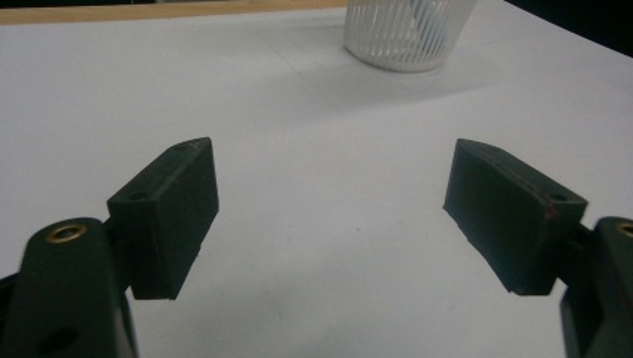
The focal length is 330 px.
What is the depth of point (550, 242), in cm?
7.3
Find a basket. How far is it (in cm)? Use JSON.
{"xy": [406, 35], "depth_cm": 31.2}
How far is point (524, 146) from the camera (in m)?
0.280
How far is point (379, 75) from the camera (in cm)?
33.2
